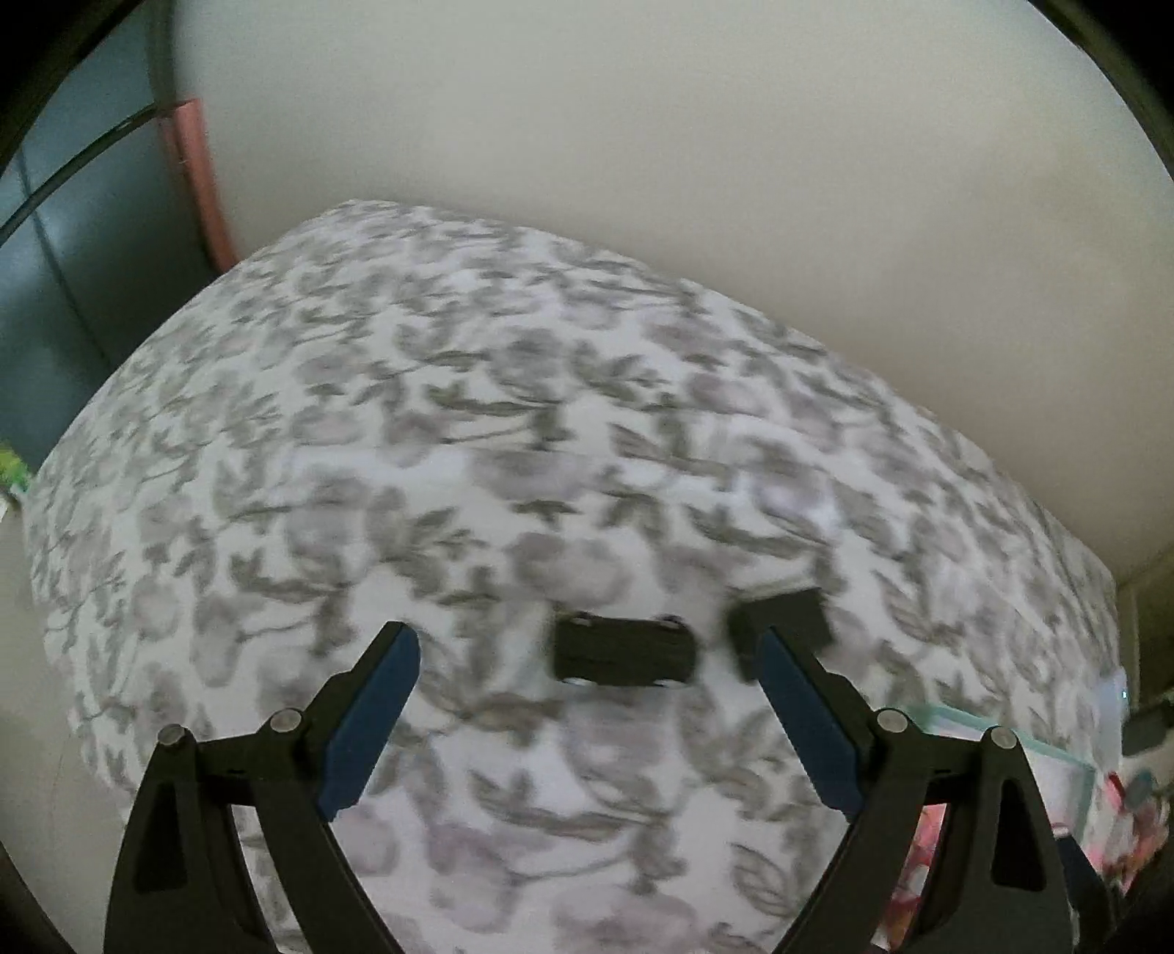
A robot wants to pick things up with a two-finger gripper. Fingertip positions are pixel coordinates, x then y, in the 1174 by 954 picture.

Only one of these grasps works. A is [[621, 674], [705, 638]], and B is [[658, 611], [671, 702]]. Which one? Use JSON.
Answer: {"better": "B", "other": "finger_hits_object"}

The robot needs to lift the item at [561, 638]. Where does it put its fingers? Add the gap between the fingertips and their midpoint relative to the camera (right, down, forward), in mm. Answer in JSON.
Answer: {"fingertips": [[623, 608], [624, 710]], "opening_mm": 54, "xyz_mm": [19, 78, 217]}

